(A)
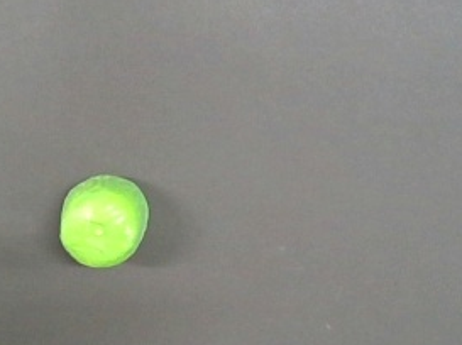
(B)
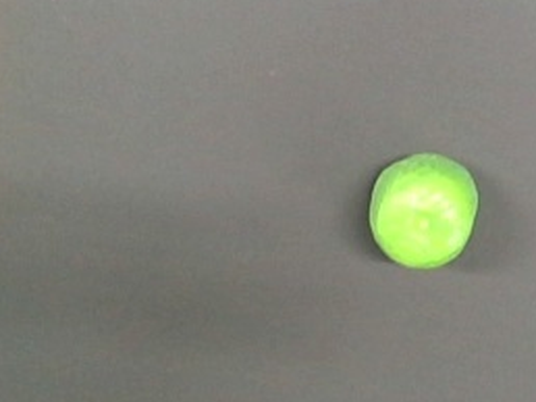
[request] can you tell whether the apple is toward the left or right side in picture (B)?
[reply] right
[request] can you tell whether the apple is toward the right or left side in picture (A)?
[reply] left
